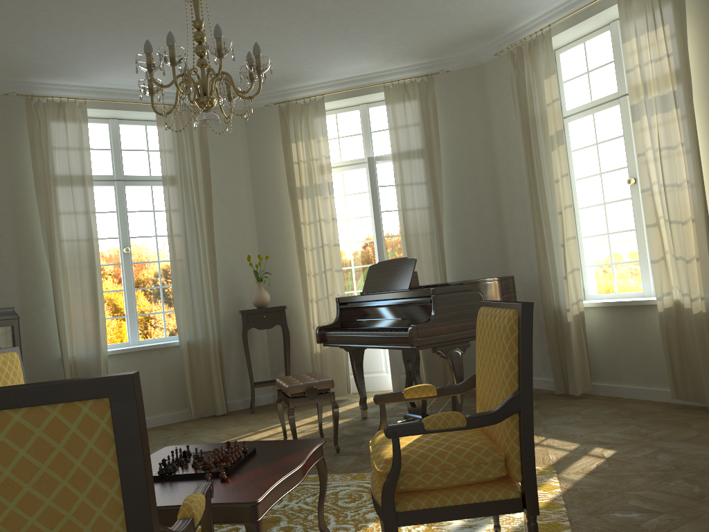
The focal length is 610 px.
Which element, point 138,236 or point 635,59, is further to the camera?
point 138,236

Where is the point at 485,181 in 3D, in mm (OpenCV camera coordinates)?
(1424, -920, 6663)

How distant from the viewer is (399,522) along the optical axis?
2.24 meters

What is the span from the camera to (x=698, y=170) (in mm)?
4641

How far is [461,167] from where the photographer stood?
22.1 ft

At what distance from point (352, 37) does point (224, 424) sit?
4006 mm

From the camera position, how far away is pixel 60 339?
5895 millimetres

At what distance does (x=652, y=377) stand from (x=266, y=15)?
4.49m

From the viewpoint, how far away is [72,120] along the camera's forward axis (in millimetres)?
6188

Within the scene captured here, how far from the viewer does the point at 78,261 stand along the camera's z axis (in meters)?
6.10

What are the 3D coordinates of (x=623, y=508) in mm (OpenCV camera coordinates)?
(1317, 1188, 3006)

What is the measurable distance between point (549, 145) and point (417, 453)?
13.8 feet

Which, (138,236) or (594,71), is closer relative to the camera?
(594,71)

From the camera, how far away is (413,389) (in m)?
2.90

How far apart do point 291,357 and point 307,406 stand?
70 centimetres

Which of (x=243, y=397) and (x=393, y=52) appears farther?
(x=243, y=397)

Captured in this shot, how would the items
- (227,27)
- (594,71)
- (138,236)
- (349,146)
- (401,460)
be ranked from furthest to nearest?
(349,146) > (138,236) > (594,71) > (227,27) > (401,460)

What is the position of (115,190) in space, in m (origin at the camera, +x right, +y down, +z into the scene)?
(-2.65, -0.84, 6.79)

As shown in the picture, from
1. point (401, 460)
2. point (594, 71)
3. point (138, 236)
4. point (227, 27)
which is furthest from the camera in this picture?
point (138, 236)

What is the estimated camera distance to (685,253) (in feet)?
15.3

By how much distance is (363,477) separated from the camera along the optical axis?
3.93 meters

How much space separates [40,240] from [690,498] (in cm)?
585

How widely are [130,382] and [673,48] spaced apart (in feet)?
16.1
